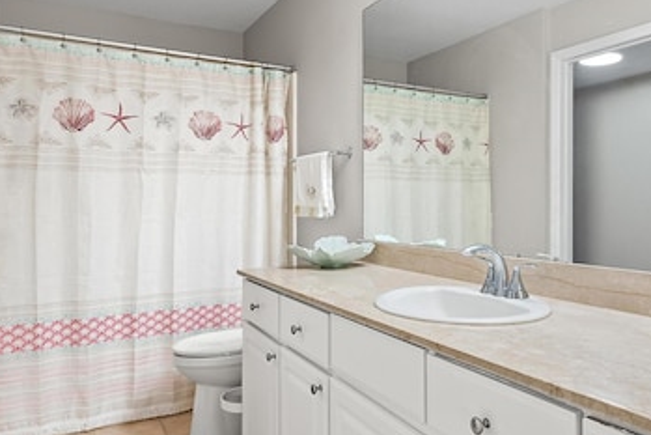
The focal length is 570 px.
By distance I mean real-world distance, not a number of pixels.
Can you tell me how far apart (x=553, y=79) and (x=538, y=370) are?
0.97 metres

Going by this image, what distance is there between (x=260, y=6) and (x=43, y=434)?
2.53 m

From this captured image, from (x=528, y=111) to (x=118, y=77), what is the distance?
2.03 metres

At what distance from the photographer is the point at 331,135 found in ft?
9.19

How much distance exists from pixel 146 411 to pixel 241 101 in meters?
1.63

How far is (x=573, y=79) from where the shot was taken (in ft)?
4.80

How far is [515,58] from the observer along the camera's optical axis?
66.1 inches

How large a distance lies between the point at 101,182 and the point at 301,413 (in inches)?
66.9

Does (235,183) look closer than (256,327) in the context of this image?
No

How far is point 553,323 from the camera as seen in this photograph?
3.89 ft

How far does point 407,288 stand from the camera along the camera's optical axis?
5.65 ft

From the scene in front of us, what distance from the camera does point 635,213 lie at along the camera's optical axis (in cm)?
129

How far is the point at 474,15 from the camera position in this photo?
185 centimetres

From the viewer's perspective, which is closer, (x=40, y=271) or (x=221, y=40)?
(x=40, y=271)

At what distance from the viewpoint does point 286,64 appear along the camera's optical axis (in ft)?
10.8

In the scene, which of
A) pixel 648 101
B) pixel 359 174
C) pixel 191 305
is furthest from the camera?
pixel 191 305

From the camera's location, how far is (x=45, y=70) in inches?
108

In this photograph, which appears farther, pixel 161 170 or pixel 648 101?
pixel 161 170

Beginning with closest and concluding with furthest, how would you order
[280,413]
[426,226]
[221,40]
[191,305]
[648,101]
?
[648,101]
[280,413]
[426,226]
[191,305]
[221,40]

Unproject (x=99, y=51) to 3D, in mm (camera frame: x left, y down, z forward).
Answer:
(1043, -784, 2820)

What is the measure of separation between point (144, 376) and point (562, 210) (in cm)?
223

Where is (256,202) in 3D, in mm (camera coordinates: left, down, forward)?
(353, -82, 3122)

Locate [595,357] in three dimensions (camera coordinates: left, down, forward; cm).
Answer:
(-46, 24, 92)
